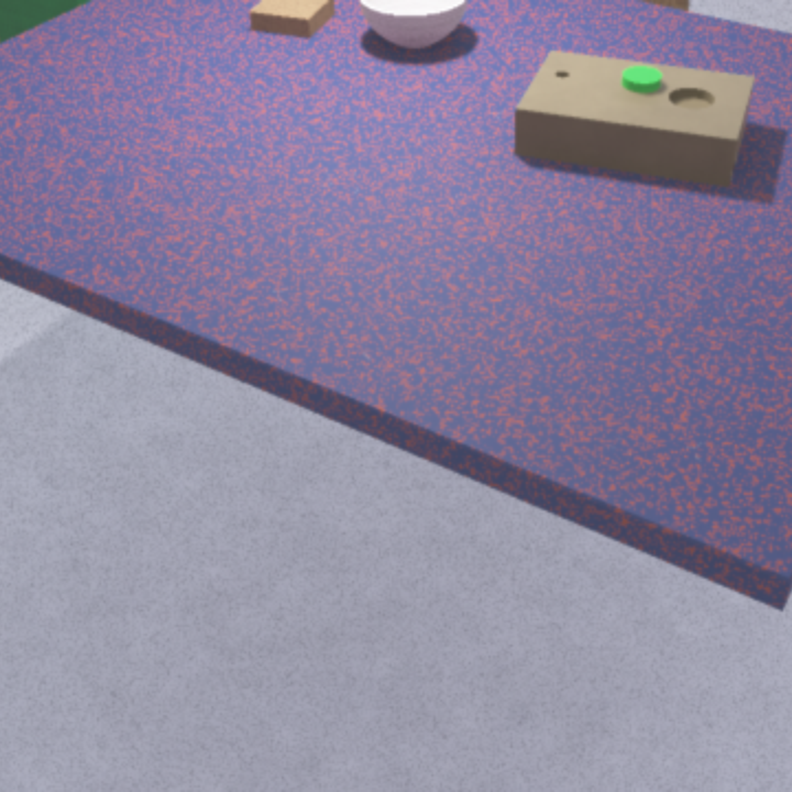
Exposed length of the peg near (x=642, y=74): 1.0 cm
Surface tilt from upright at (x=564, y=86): 89°
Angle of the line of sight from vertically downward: 49°
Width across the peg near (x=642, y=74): 3.6 cm
